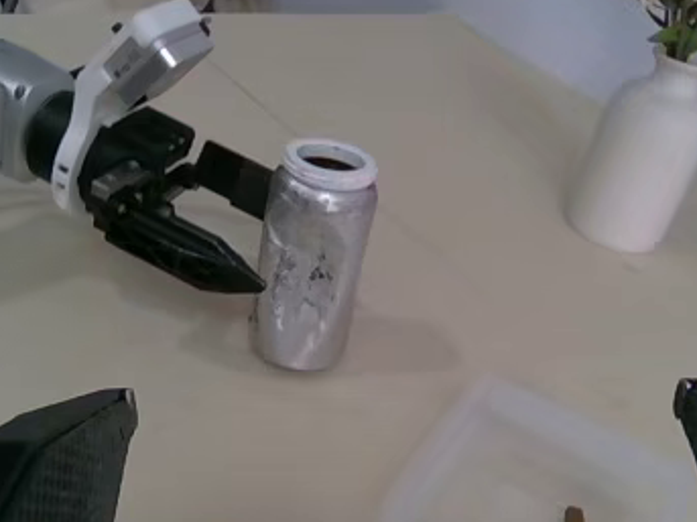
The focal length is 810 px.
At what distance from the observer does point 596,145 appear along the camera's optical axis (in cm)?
60.2

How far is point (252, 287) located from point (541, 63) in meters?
0.661

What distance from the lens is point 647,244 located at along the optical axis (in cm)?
60.4

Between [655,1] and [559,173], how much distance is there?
0.641 ft

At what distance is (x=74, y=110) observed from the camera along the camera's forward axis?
37.3 cm

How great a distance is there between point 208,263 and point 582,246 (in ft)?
1.076

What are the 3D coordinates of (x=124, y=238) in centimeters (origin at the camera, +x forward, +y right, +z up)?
(38.2, -10.5, 1.1)

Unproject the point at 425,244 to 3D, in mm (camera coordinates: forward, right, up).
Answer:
(554, 53, 11)

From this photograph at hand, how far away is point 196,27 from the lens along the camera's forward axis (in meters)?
0.356

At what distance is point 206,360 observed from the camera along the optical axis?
1.348 ft

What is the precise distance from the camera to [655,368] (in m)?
0.483

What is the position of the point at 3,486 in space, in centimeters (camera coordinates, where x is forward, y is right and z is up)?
(6.8, -3.0, -1.9)

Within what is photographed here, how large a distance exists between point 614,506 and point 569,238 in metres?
0.267

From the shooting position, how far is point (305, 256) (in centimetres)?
37.3

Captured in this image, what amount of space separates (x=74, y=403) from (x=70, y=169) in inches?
12.05

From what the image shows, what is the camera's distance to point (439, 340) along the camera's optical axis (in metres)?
0.462

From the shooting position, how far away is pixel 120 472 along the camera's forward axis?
0.311ft

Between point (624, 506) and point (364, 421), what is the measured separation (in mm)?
132
